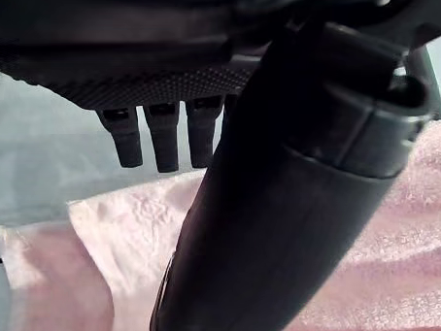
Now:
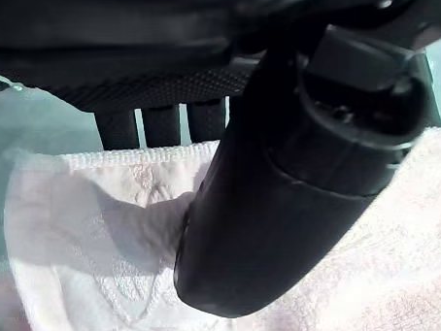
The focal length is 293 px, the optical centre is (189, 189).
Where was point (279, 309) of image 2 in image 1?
hidden
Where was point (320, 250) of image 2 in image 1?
on the gripper
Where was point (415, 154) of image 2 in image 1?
hidden
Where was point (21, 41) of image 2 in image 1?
on the gripper
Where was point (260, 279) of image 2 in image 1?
on the gripper
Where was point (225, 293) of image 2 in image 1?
on the gripper
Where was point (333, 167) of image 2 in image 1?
on the gripper
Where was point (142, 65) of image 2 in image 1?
on the gripper
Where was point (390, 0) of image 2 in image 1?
on the gripper
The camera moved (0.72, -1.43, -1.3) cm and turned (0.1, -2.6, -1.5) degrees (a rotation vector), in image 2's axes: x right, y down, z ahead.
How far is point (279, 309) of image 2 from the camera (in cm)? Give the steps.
Same point in image 1: hidden, so can't triangulate
Estimated depth: about 12.7 cm
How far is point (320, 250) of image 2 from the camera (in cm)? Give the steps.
Same point in image 1: it moves with the camera, so can't triangulate
Estimated depth: about 6.5 cm
